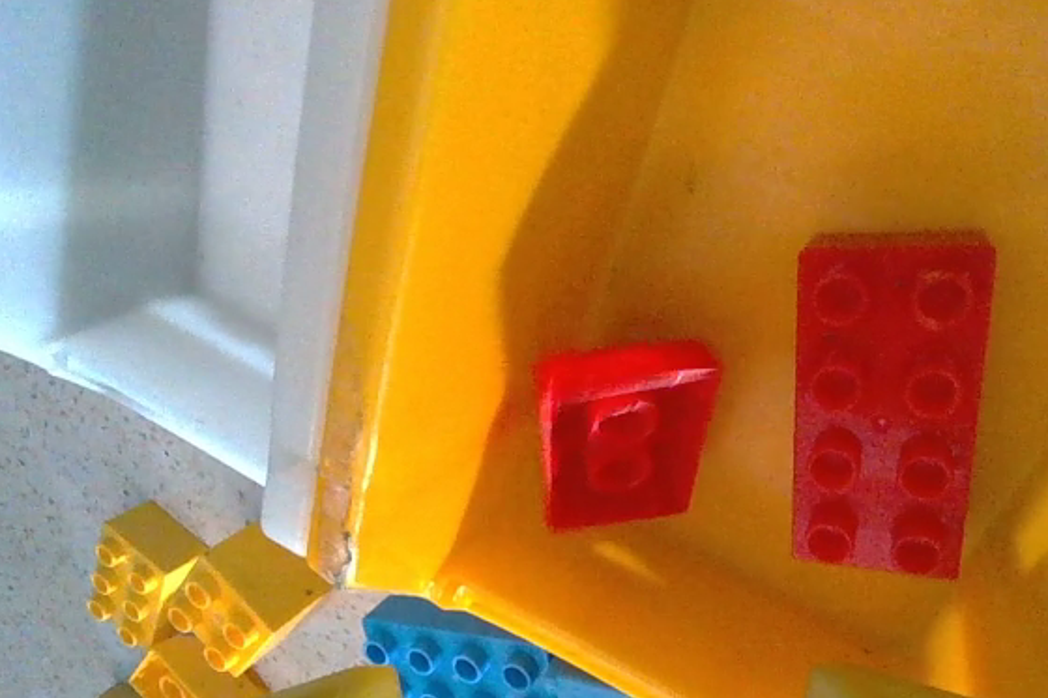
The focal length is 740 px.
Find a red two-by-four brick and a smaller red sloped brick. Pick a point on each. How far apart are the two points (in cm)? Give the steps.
Red two-by-four brick: at (893, 403), depth ≈ 13.0 cm
Smaller red sloped brick: at (625, 431), depth ≈ 13.9 cm
Offset in the image plane ≈ 4.8 cm
Depth offset = 13.9 - 13.0 = 0.9 cm
Total distance = sqrt(offset in the image plane^2 + depth offset^2) = sqrt(4.8^2 + 0.9^2) = 4.9 cm
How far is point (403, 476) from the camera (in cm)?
12.2
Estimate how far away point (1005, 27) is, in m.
0.121
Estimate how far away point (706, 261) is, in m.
0.154
